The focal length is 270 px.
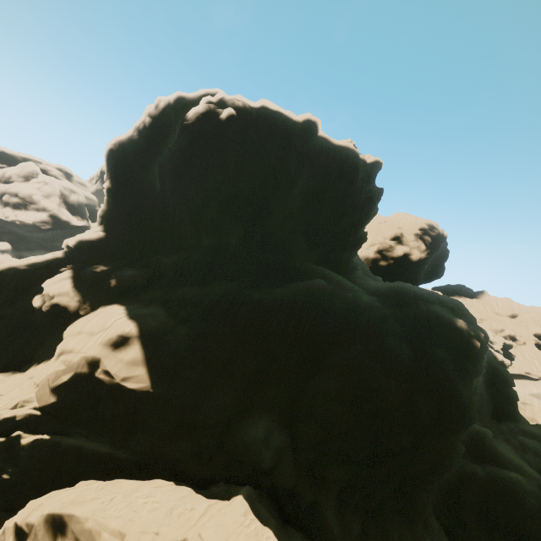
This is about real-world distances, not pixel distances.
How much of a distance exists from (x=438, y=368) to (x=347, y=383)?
24.4 ft

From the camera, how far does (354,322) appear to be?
2673 cm

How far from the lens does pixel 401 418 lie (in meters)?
20.7

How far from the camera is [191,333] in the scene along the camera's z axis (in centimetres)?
2503

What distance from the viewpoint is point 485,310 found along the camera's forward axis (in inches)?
3118

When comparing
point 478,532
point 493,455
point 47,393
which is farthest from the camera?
point 493,455

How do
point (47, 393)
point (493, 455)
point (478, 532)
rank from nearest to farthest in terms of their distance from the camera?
point (47, 393) < point (478, 532) < point (493, 455)

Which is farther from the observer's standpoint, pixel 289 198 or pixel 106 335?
pixel 289 198

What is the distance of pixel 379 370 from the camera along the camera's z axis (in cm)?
2252

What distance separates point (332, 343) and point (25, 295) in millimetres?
30187

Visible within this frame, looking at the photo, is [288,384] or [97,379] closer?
[97,379]

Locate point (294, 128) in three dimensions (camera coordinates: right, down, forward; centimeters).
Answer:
(280, -1646, 3145)

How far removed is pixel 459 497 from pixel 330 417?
50.0ft

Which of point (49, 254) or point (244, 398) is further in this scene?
point (49, 254)

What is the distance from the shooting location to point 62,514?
1224cm

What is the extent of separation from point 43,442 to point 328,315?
24.2 m

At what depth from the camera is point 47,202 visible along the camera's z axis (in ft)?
241

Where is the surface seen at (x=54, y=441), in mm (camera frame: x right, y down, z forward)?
(-15033, 11915, 18828)

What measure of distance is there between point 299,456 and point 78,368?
18.2 meters

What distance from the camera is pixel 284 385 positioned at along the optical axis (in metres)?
25.1

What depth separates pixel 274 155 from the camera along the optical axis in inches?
1201

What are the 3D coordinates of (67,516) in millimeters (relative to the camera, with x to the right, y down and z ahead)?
(-9213, 11166, 12258)

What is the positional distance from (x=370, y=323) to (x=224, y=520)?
18.9 metres
